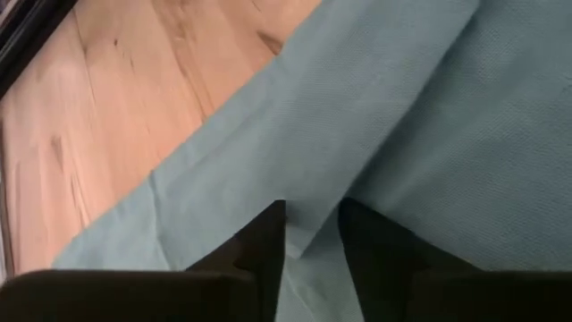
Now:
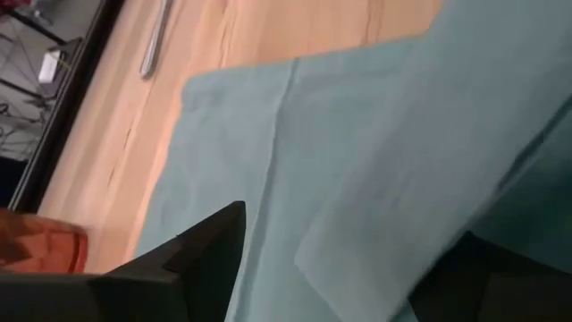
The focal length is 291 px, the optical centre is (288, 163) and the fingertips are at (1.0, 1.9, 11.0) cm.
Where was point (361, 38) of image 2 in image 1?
[200, 116]
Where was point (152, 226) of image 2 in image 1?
out of view
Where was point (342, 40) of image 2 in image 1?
[185, 127]
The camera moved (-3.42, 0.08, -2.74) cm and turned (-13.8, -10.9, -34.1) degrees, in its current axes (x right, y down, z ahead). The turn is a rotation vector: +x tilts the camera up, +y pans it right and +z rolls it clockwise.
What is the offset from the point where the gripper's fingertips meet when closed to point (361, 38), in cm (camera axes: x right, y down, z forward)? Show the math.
In image 1: (200, 116)
Lens distortion: small
With the camera's turn undone = (200, 116) rotated by (13.8, 10.9, 34.1) degrees = (314, 17)
Parallax in x = 314 - 361 = -47 px
Pixels from centre = 314 - 288 = 26 px
Depth = (focal length * move right - pixels from centre * move ahead) / parallax = (291 * (-3.42) - 26 * (-2.74)) / (-47) = (-995.22 - (-71.24)) / (-47) = -923.98 / (-47) = 19.7 cm
Right of the camera = (x - centre x) * depth / focal length = (361 - 288) * 19.7 / 291 = 4.9 cm
Down from the camera = (y - centre y) * depth / focal length = (38 - 163) * 19.7 / 291 = -8.5 cm
From the fingertips = (right, down, depth) - fingertips = (4.9, -8.5, 19.7) - (1.0, 1.9, 11.0) = (3.9, -10.4, 8.7) cm
Would the fingertips close on that exact spot? no
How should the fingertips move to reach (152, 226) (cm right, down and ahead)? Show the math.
In image 1: out of view, so can't triangulate
Depth ~ 23.0 cm
Right of the camera ~ -10.9 cm
Down from the camera ~ 5.0 cm
From the fingertips = (right, down, depth) - fingertips = (-10.9, 5.0, 23.0) - (1.0, 1.9, 11.0) = (-11.9, 3.1, 12.0) cm
Would the fingertips close on that exact spot? no
